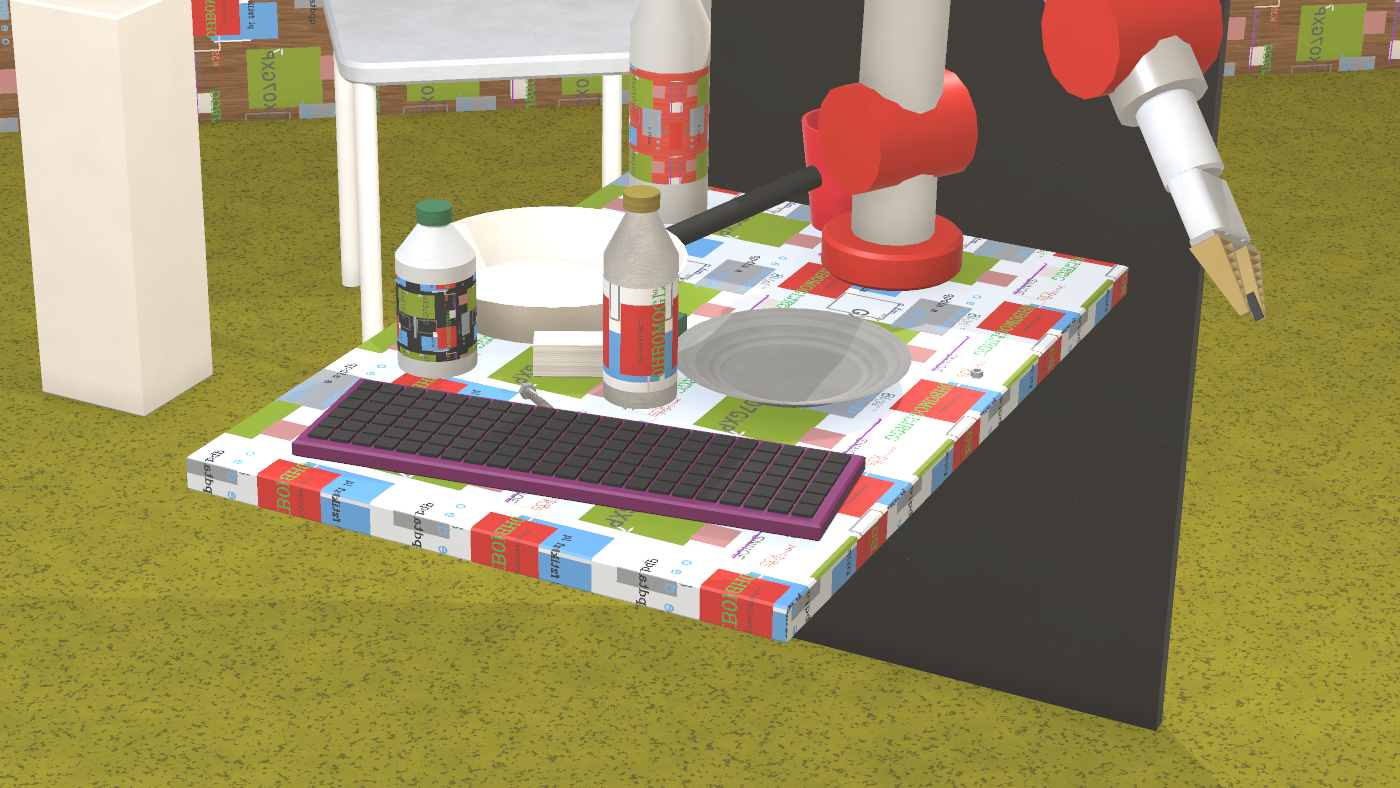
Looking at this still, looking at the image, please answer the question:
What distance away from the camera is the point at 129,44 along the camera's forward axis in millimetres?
3596

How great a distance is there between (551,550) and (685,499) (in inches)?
4.54

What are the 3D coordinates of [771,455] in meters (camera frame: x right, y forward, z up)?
(0.056, 2.284, -0.048)

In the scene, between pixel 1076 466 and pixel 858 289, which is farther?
pixel 1076 466

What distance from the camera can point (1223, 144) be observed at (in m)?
4.82

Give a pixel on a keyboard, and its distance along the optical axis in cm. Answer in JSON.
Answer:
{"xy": [585, 458], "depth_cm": 227.4}

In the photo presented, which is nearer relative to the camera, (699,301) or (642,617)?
(699,301)

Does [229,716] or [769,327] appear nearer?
[769,327]

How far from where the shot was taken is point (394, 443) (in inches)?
90.26

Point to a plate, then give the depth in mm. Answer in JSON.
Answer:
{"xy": [792, 356], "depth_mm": 2492}

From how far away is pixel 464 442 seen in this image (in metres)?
2.30

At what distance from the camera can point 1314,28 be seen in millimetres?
5145

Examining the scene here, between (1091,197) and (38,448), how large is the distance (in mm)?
1482

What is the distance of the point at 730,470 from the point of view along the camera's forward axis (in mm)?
2259

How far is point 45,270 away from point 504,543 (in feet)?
5.73

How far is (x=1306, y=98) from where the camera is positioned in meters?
5.05

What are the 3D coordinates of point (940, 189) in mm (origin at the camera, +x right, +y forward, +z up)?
(247, 2995, 210)

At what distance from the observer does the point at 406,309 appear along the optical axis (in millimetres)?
2432

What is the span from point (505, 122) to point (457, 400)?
2.54 m
